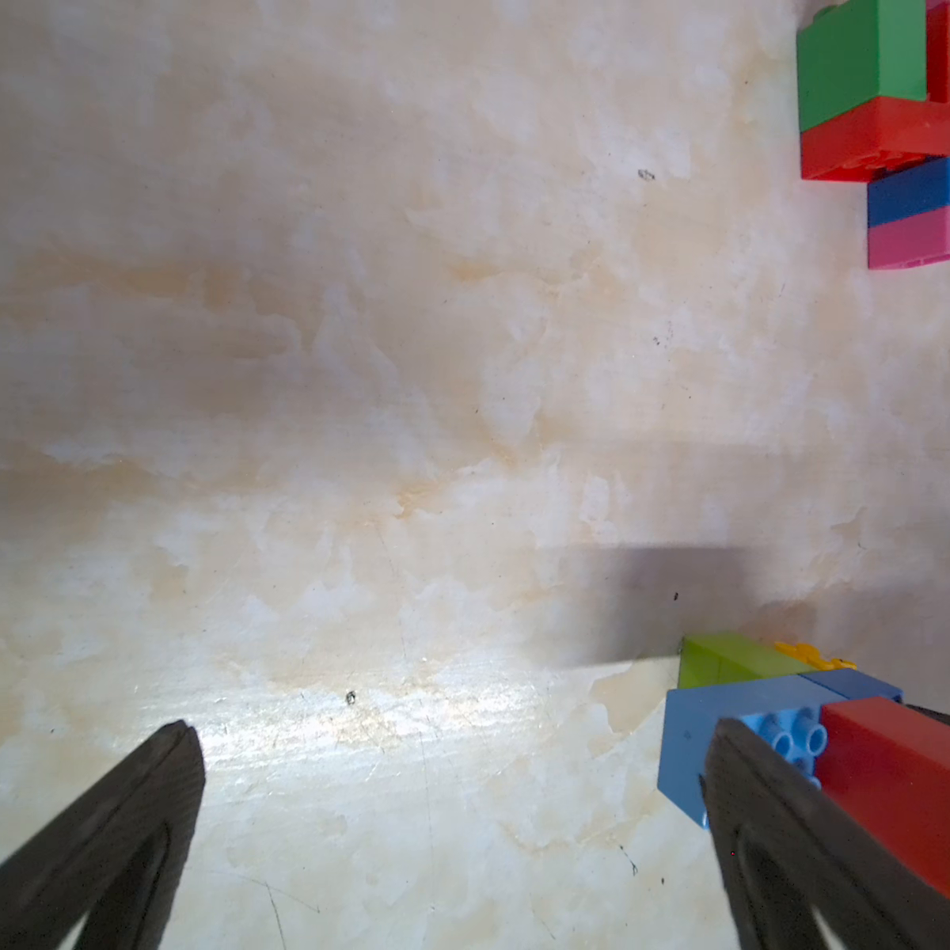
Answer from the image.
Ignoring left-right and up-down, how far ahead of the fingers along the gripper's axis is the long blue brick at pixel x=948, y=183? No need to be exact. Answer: approx. 19 cm
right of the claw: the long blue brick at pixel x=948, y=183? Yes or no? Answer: yes
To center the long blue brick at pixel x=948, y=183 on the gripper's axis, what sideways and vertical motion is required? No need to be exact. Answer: 22 cm to the right and 8 cm up
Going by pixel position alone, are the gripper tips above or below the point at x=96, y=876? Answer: above
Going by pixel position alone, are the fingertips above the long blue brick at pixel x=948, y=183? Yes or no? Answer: no
